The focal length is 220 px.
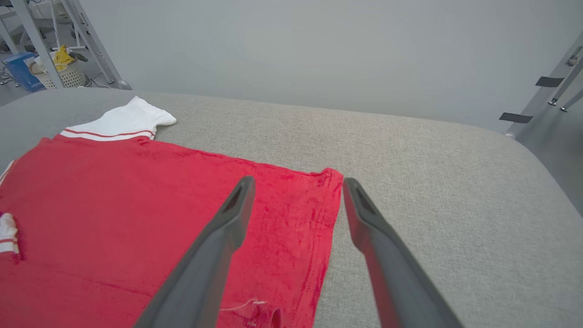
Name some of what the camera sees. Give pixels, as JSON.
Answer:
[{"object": "basket", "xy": [63, 68]}]

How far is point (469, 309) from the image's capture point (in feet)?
0.585

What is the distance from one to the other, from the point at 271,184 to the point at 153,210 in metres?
0.134

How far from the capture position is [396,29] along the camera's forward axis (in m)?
0.452

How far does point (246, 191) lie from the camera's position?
9.5 cm

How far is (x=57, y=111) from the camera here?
41.2 centimetres

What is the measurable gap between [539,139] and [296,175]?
0.666 meters

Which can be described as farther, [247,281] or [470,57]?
[470,57]

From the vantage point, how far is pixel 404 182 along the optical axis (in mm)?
272

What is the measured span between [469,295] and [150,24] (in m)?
0.833

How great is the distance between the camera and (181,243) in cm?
22.0

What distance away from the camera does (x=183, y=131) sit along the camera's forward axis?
1.141 ft

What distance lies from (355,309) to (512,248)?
0.572 ft

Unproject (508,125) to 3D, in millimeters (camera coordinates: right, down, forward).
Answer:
(533, -92, 523)

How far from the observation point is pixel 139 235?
0.228 meters

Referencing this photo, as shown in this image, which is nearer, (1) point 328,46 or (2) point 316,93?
(1) point 328,46

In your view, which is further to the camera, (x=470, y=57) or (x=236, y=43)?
(x=236, y=43)

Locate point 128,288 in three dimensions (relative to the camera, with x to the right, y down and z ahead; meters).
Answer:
(-0.144, 0.112, 0.195)
